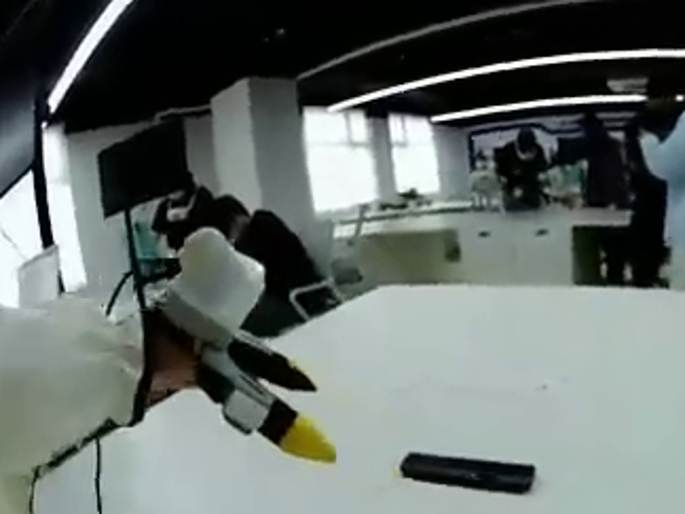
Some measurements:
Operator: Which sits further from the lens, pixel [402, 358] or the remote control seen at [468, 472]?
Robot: pixel [402, 358]
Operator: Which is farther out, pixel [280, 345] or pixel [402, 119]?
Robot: pixel [402, 119]
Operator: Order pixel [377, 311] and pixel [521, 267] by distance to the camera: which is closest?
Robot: pixel [377, 311]
